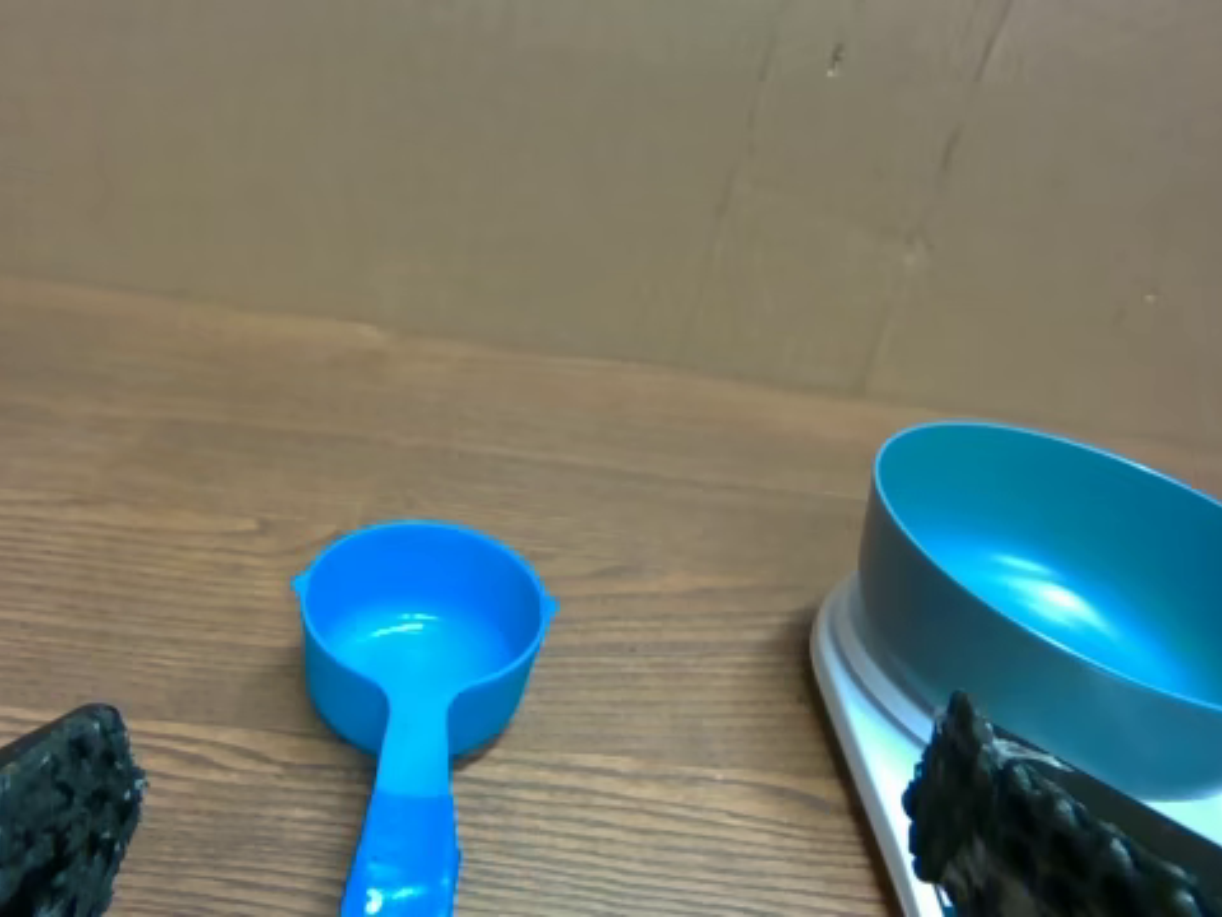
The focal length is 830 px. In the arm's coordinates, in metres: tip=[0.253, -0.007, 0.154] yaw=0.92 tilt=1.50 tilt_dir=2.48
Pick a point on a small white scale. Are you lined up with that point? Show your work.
Small white scale: pixel (882, 722)
Where the gripper would land, going straight down: below the image
Error right in the image ≈ 0.158 m
Error up in the image ≈ 0.153 m
Image right, in the arm's axes = (cos(yaw), sin(yaw)) = (cos(0.92), sin(0.92)) = (0.606, 0.796)
Image up, in the arm's axes = (-sin(yaw), cos(yaw)) = (-0.796, 0.606)
Move = error right × image right + error up × image up = 0.158 × (0.606, 0.796) + 0.153 × (-0.796, 0.606) = (-0.026, 0.218) m
New position = tip + move = (0.253, -0.007) + (-0.026, 0.218) = (0.227, 0.211) m
Length of the move = √((-0.026)² + 0.218²) = 0.220 m
Lined up (within 0.02 m)? 0.220 ≥ 0.02, so no
